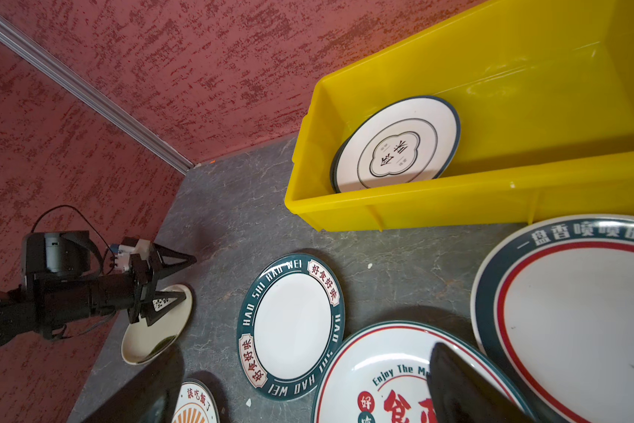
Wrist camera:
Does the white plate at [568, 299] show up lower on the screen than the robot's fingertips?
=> No
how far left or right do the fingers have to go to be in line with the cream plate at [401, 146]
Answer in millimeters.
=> Right by 141 millimeters
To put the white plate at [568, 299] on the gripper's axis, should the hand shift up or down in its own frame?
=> Down
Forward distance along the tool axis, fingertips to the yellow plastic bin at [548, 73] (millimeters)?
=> 297 millimeters
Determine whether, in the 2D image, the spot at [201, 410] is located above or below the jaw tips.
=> Below
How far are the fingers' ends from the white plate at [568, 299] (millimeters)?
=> 263 millimeters
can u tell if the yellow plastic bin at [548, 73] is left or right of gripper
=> Right
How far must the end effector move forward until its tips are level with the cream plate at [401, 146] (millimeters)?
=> 306 millimeters
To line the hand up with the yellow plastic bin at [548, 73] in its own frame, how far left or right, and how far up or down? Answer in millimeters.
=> Right by 307 millimeters, up by 101 millimeters
